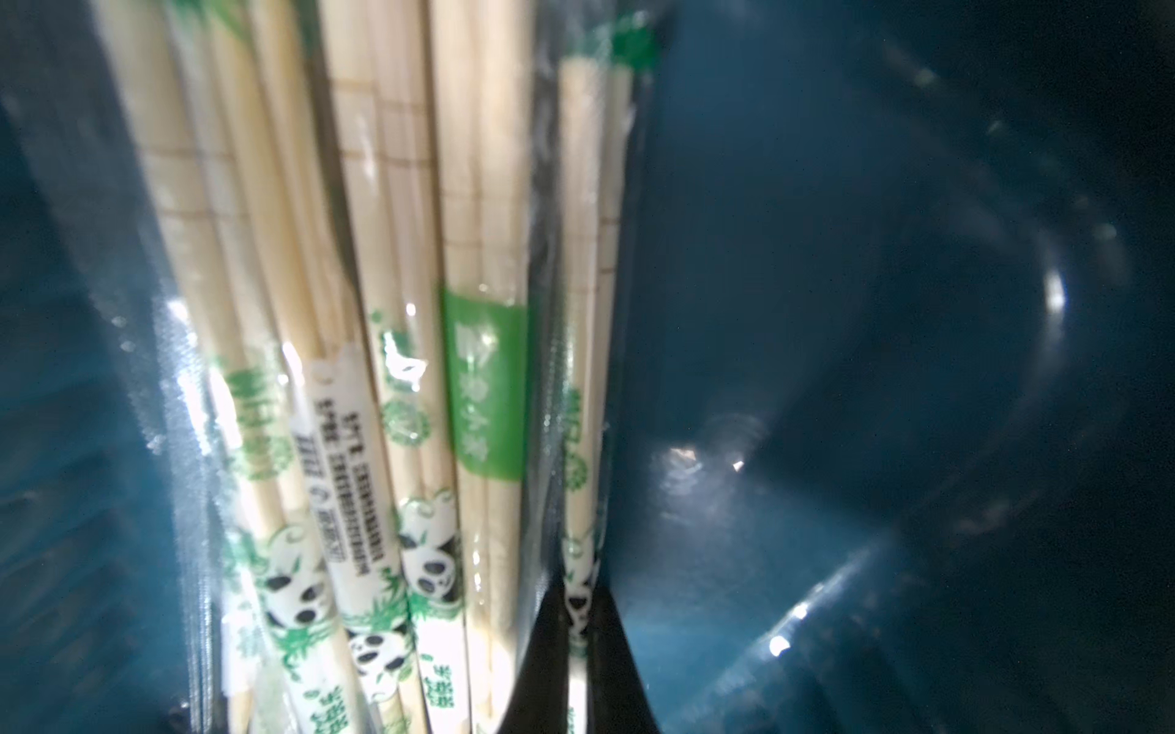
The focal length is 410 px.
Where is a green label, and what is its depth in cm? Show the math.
Pixel: (483, 327)
Edges: (485, 301), (485, 476)
Span in pixels = 476 - 301 = 175 px
Actual span ≈ 2.6 cm
Depth = focal length × actual span / span in pixels = 410 × 2.6 / 175 = 6.1 cm
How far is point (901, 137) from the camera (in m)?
0.048
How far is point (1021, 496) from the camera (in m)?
0.061
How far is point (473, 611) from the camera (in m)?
0.078
